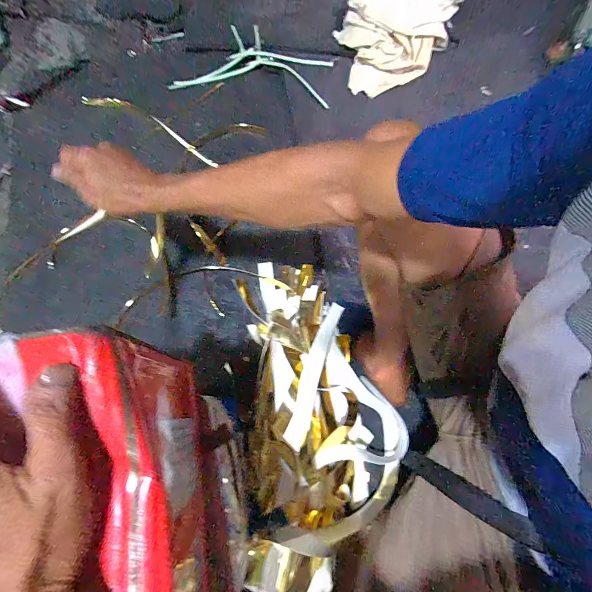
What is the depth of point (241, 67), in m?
0.762
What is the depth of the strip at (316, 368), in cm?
59.9
